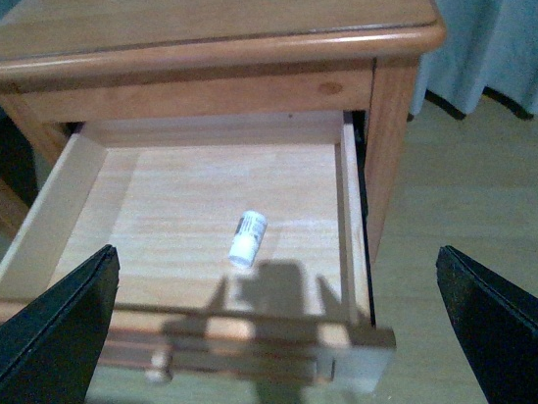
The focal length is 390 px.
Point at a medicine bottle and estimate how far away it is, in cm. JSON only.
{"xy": [246, 237], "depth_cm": 42.9}
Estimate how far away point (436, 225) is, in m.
0.757
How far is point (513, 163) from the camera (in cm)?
82.0
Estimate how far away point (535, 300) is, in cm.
7.8
